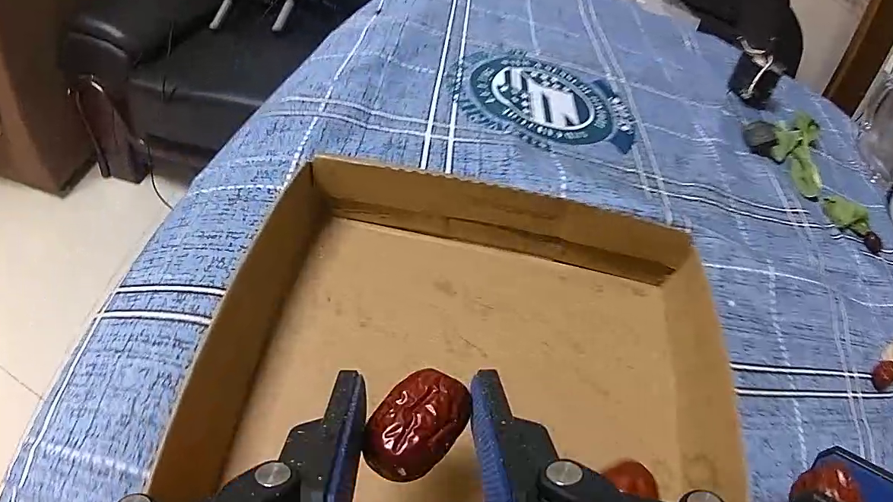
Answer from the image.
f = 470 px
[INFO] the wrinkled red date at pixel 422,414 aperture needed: 0.020 meters.
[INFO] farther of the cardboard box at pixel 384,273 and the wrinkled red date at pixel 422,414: The cardboard box.
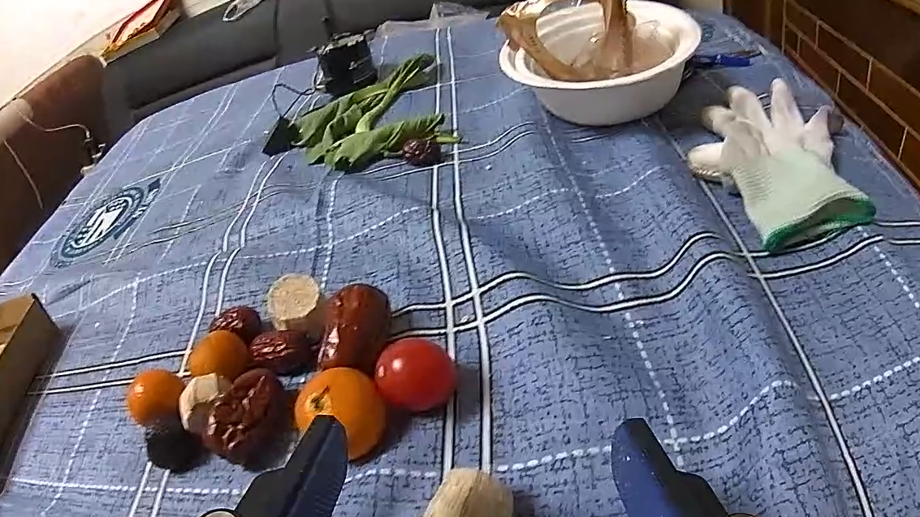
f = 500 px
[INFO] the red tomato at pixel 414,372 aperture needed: 0.030 meters.
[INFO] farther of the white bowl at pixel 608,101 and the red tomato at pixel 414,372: The white bowl.
